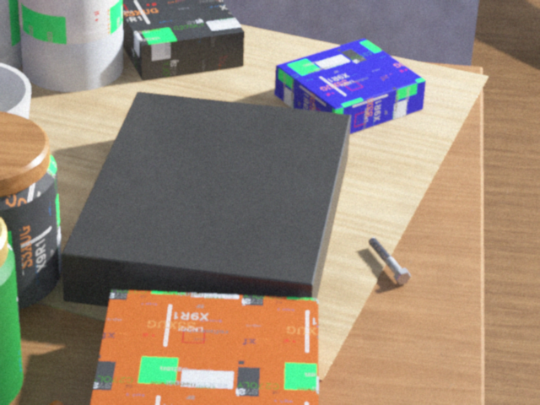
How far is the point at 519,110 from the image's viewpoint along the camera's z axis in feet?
9.65

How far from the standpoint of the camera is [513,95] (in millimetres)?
2988

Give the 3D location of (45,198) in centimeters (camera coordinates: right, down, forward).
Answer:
(-13.0, -0.2, 88.3)

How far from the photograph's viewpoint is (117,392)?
0.81 m

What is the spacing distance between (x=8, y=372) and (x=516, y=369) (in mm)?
1569

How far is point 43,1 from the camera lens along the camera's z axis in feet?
3.59

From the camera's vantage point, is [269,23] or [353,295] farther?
[269,23]

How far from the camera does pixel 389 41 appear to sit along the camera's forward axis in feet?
5.20

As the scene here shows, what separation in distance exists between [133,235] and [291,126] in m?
0.16

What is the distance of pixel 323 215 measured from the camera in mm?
945

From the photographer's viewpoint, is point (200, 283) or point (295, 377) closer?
point (295, 377)

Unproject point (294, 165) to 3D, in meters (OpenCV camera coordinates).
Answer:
(0.016, -0.024, 0.991)

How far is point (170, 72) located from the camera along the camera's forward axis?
45.35 inches

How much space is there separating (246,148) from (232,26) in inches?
7.18

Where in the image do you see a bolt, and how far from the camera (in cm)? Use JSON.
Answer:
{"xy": [398, 272], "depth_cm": 94.5}

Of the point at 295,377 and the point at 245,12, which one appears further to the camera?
the point at 245,12

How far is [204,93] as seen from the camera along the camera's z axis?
3.730 feet

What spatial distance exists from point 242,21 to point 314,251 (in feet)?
2.35
